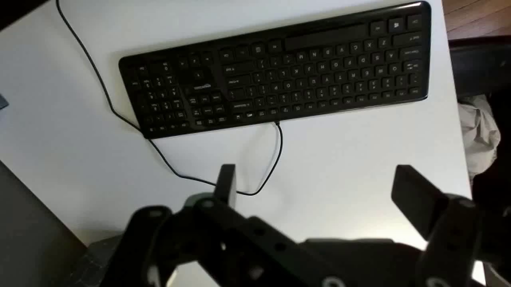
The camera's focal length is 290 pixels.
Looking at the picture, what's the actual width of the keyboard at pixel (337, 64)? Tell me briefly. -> About 13.5 cm, judging by the image.
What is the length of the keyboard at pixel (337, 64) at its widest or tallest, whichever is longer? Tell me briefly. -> Estimated 45.0 cm.
